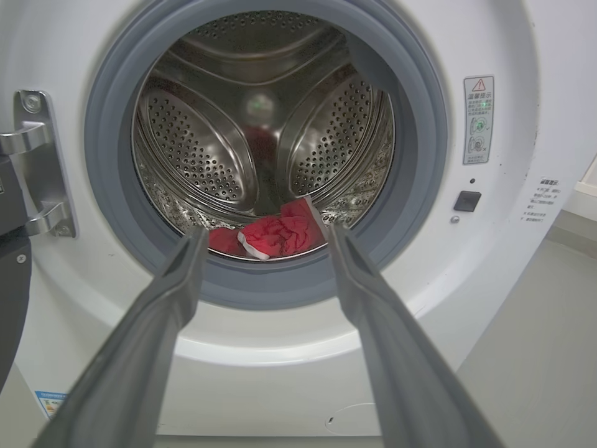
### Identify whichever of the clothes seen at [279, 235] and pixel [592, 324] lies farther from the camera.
pixel [592, 324]

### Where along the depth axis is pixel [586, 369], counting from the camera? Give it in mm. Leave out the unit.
791

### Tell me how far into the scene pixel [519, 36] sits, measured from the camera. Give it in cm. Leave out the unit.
24.2

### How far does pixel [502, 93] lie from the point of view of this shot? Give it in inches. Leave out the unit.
10.8

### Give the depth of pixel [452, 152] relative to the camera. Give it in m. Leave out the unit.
0.302

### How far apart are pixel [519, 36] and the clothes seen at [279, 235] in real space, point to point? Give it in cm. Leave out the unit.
38.5

